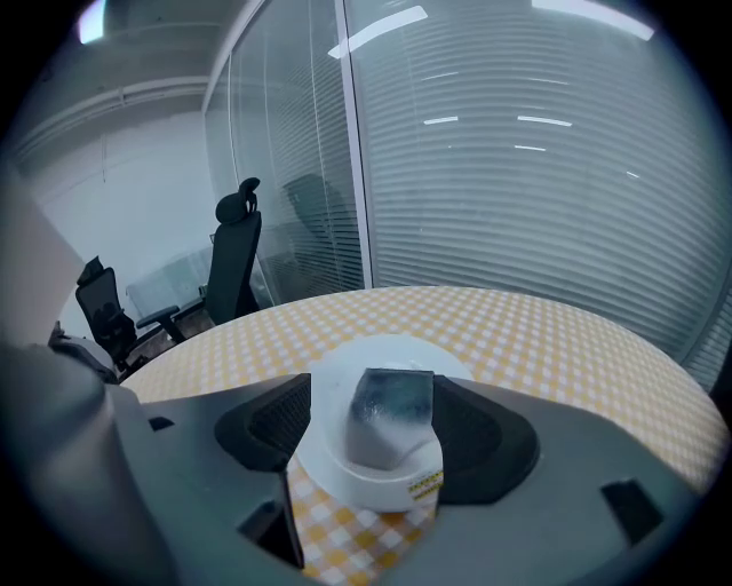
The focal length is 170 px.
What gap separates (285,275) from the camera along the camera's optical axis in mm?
1023

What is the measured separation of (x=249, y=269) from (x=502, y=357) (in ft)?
2.198

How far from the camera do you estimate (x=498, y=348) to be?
0.512 feet

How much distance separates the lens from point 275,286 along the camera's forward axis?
1.222 metres

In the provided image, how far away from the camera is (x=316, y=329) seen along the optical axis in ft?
0.729

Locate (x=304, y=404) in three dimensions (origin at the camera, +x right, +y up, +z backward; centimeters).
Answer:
(-3.4, -6.2, -8.1)

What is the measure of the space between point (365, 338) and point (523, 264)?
35.8cm

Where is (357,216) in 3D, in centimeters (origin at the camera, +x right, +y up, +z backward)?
(-3.1, 23.3, -51.3)

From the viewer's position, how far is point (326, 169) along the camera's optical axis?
49.3 cm

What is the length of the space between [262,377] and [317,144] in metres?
0.661

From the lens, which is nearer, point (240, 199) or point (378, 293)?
point (378, 293)

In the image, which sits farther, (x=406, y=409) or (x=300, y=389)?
(x=406, y=409)

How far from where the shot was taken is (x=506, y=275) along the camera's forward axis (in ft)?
1.041

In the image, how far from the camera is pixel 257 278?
4.203 ft

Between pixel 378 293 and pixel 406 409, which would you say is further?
pixel 378 293

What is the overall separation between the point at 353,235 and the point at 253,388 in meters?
0.543

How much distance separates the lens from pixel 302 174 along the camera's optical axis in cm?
56.4
